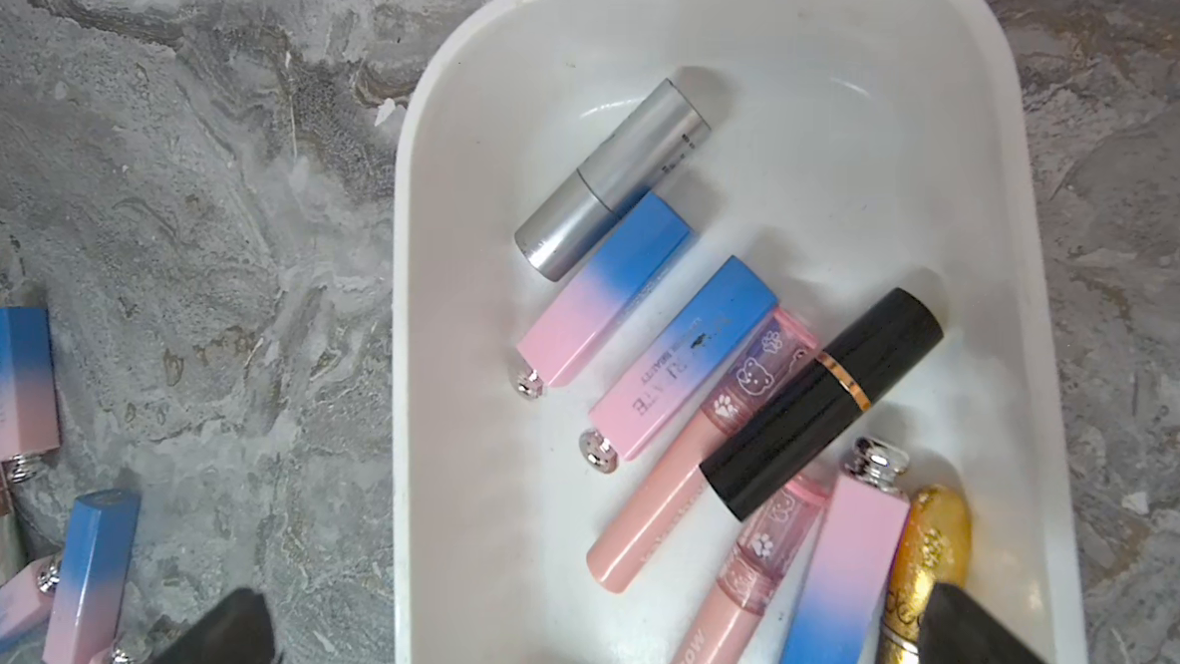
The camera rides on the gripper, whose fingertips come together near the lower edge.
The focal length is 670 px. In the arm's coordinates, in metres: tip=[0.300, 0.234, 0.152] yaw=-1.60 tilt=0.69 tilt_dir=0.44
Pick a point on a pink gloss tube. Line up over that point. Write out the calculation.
Pink gloss tube: pixel (773, 537)
Going straight down, the gripper lands at: (740, 483)
Error right in the picture ≈ 0.008 m
Error up in the picture ≈ -0.018 m
Picture right, in the arm's axes = (cos(yaw), sin(yaw)) = (cos(-1.60), sin(-1.60)) = (-0.029, -1.000)
Picture up, in the arm's axes = (-sin(yaw), cos(yaw)) = (1.000, -0.029)
Move = error right × picture right + error up × picture up = 0.008 × (-0.029, -1.000) + (-0.018) × (1.000, -0.029) = (-0.018, -0.007) m
Target = tip + move = (0.300, 0.234) + (-0.018, -0.007) = (0.282, 0.227) m
Distance to move = √((-0.018)² + (-0.007)²) = 0.019 m
Lined up before the move (within 0.02 m)? 0.019 < 0.02, so yes
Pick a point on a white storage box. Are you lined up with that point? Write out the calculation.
White storage box: pixel (827, 39)
Going straight down, the gripper lands at: (740, 483)
Error right in the picture ≈ 0.029 m
Error up in the picture ≈ 0.125 m
Picture right, in the arm's axes = (cos(yaw), sin(yaw)) = (cos(-1.60), sin(-1.60)) = (-0.029, -1.000)
Picture up, in the arm's axes = (-sin(yaw), cos(yaw)) = (1.000, -0.029)
Move = error right × picture right + error up × picture up = 0.029 × (-0.029, -1.000) + 0.125 × (1.000, -0.029) = (0.124, -0.033) m
Target = tip + move = (0.300, 0.234) + (0.124, -0.033) = (0.424, 0.201) m
Distance to move = √(0.124² + (-0.033)²) = 0.128 m
Lined up (within 0.02 m)? 0.128 ≥ 0.02, so no
